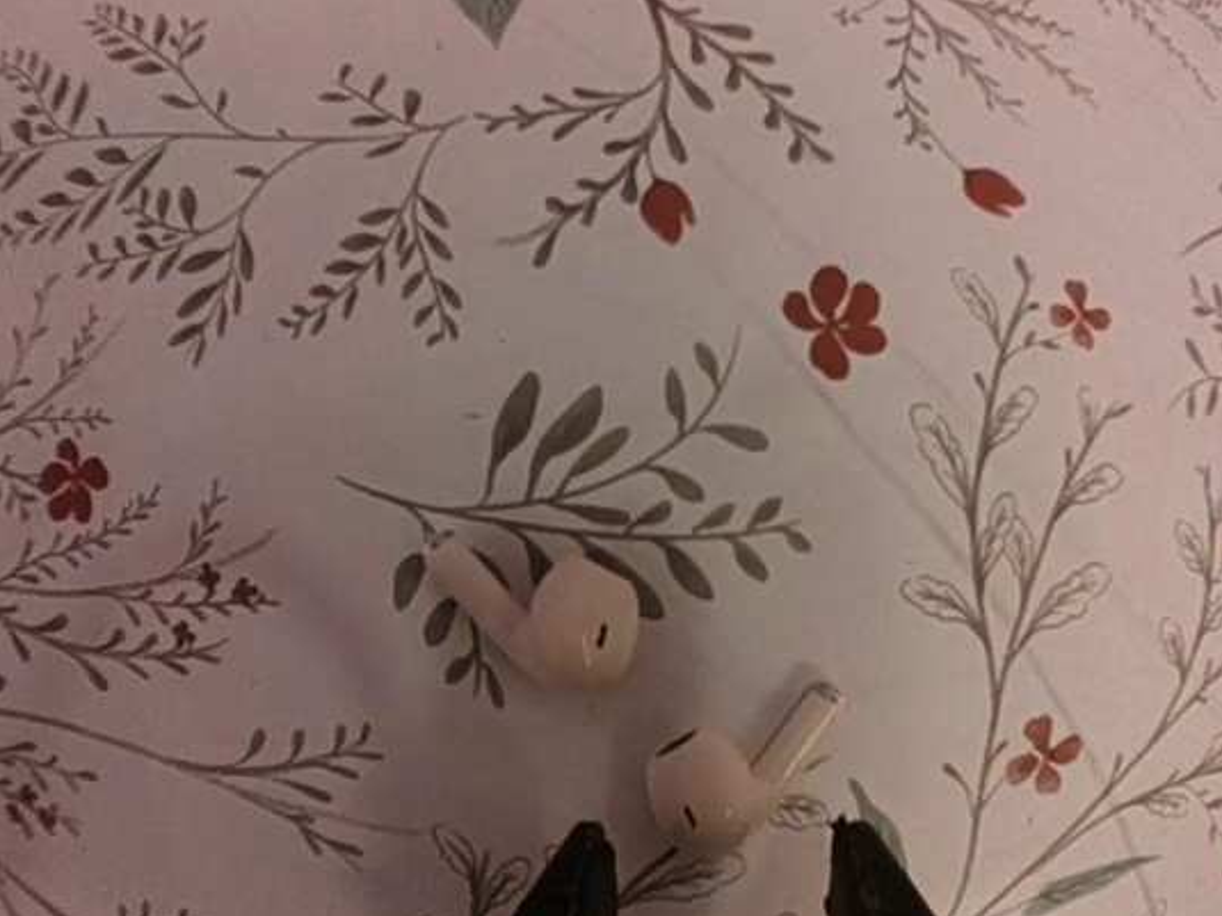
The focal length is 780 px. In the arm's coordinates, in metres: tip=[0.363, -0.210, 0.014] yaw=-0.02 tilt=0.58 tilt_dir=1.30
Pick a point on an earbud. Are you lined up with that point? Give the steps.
Earbud: pixel (574, 640)
Where the gripper would land: (714, 831)
Offset right in the picture ≈ -0.019 m
Offset up in the picture ≈ 0.029 m
Picture right, in the arm's axes = (cos(yaw), sin(yaw)) = (cos(-0.02), sin(-0.02)) = (1.000, -0.020)
Picture up, in the arm's axes = (-sin(yaw), cos(yaw)) = (0.020, 1.000)
Move = offset right × picture right + offset up × picture up = -0.019 × (1.000, -0.020) + 0.029 × (0.020, 1.000) = (-0.018, 0.029) m
Target = tip + move = (0.363, -0.210) + (-0.018, 0.029) = (0.345, -0.181) m
Distance to move = √((-0.018)² + 0.029²) = 0.034 m
Lined up (within 0.02 m)? 0.034 ≥ 0.02, so no
